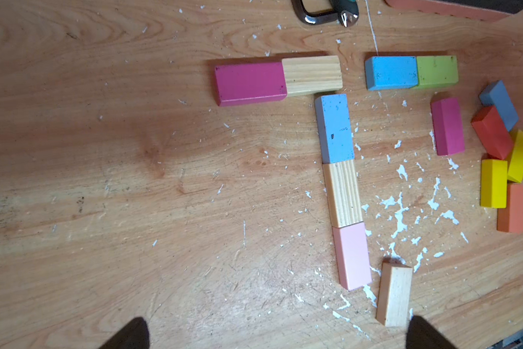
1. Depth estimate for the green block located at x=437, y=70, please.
0.290 metres
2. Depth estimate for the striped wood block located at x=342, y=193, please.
0.251 metres
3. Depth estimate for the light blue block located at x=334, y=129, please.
0.247 metres
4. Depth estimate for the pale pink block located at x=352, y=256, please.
0.254 metres
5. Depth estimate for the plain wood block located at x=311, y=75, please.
0.239 metres
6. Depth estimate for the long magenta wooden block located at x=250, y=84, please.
0.219 metres
